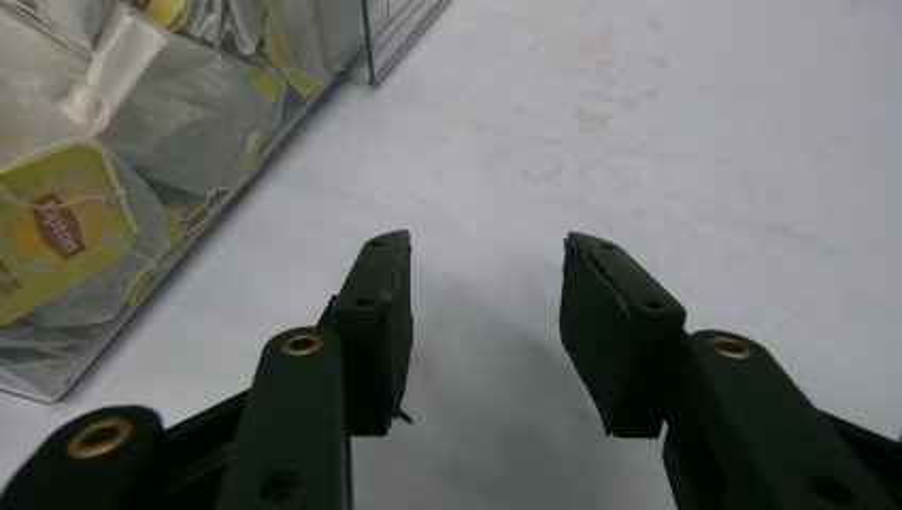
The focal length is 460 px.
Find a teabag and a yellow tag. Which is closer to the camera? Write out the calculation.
Teabag: at (184, 128), depth: about 10.9 cm
Yellow tag: at (67, 222), depth: about 8.9 cm
Depths: 8.9 < 10.9
Answer: yellow tag
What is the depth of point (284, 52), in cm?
13.2
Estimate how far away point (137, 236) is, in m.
0.105
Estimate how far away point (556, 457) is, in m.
0.104
